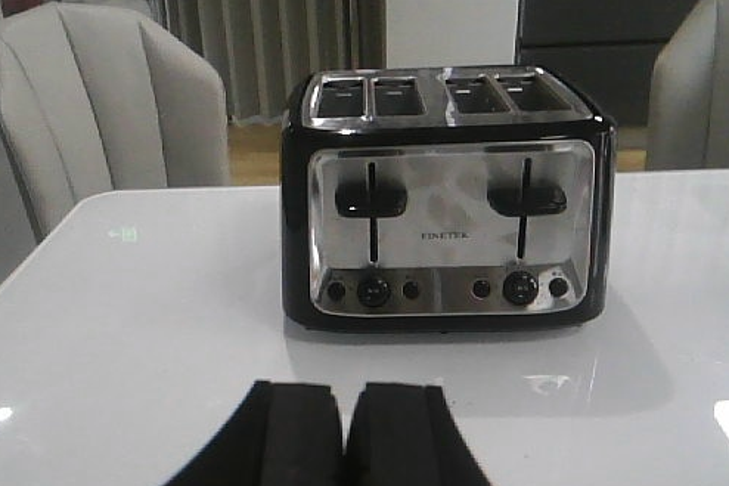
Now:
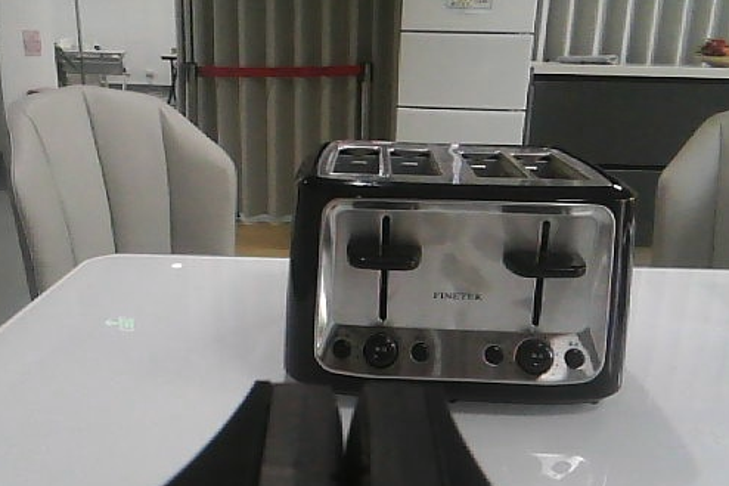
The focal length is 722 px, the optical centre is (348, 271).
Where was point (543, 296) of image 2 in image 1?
[527, 231]
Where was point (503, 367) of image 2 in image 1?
[491, 299]
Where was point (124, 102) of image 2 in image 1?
[103, 20]
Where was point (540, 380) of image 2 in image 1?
[526, 310]
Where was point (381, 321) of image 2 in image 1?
[372, 263]
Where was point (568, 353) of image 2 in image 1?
[552, 283]
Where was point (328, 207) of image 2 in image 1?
[313, 159]
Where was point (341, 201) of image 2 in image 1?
[326, 152]
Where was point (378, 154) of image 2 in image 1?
[362, 85]
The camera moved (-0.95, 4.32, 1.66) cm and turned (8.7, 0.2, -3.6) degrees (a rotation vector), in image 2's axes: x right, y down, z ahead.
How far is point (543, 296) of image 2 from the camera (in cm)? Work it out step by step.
Match in image 1: (527, 231)
Lens distortion: small
Without the rotation = (527, 231) rotated by (-8.7, -0.2, 3.6) degrees = (524, 352)
Shift in y = 352 - 296 = 56 px
Pixels from centre = 352 - 271 = 81 px
Depth = (focal length · move down - pixels from centre · move ahead) / shift = (722 · 4.32 - 81 · 1.66) / 56 = (3119.04 - 134.46) / 56 = 2984.58 / 56 = 53.3 cm
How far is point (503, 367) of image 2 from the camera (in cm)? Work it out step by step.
Match in image 1: (491, 299)
Lens distortion: small
Without the rotation = (491, 299) rotated by (-8.7, -0.2, 3.6) degrees = (485, 419)
Shift in y = 419 - 367 = 52 px
Pixels from centre = 419 - 271 = 148 px
Depth = (focal length · move down - pixels from centre · move ahead) / shift = (722 · 4.32 - 148 · 1.66) / 52 = (3119.04 - 245.68) / 52 = 2873.36 / 52 = 55.3 cm
